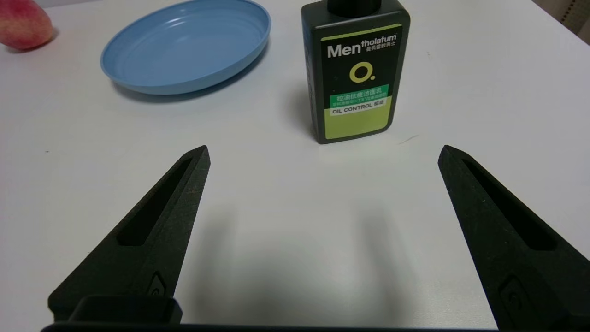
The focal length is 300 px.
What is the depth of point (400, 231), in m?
0.197
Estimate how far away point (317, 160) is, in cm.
24.4
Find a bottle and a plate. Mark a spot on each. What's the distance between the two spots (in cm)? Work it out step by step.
Bottle: at (355, 29), depth ≈ 17.7 cm
Plate: at (191, 44), depth ≈ 38.1 cm
Difference across the image ≈ 18.6 cm
Depth difference = 38.1 − 17.7 = 20.4 cm
Straight-line distance = √(difference across the image² + depth difference²) = √(18.6² + 20.4²) = 27.6 cm
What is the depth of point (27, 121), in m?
0.325
